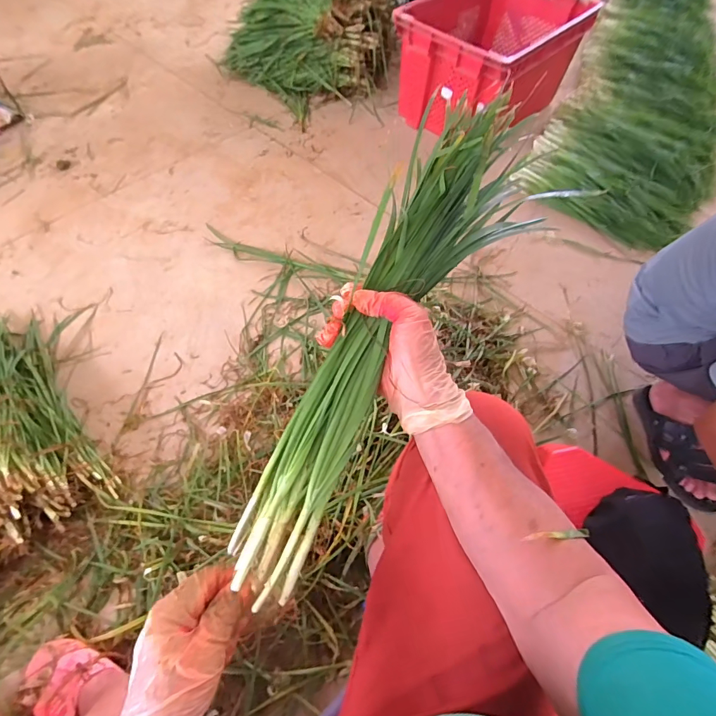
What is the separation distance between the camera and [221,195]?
1.224 m

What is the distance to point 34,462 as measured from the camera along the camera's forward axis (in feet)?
2.358

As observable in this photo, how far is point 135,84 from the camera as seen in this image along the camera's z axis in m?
1.501

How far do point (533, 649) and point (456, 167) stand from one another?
424mm

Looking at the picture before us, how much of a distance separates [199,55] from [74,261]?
3.751ft

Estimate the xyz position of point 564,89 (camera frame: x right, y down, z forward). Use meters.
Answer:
(0.825, -1.073, 1.626)

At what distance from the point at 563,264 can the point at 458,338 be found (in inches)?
20.99

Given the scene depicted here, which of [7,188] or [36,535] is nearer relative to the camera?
[36,535]

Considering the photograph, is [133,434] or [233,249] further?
[233,249]

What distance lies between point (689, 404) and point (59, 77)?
7.382ft

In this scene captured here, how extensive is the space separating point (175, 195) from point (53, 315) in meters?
0.483

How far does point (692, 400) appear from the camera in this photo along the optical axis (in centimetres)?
84.4

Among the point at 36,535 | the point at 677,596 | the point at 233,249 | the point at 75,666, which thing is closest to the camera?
the point at 677,596

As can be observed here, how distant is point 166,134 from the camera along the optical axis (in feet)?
4.466

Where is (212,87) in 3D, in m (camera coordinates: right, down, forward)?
(-0.558, -1.034, 1.556)

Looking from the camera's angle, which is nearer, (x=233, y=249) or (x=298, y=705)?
(x=298, y=705)

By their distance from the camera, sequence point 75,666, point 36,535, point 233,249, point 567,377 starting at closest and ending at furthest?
1. point 75,666
2. point 36,535
3. point 567,377
4. point 233,249

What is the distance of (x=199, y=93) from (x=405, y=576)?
1772 millimetres

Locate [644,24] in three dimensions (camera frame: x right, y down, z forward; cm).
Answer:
(140.8, -163.5, 199.7)

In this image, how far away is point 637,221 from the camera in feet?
4.013

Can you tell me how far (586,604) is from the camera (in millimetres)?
281

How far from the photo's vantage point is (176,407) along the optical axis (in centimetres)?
87.3

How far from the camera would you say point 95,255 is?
3.511 ft
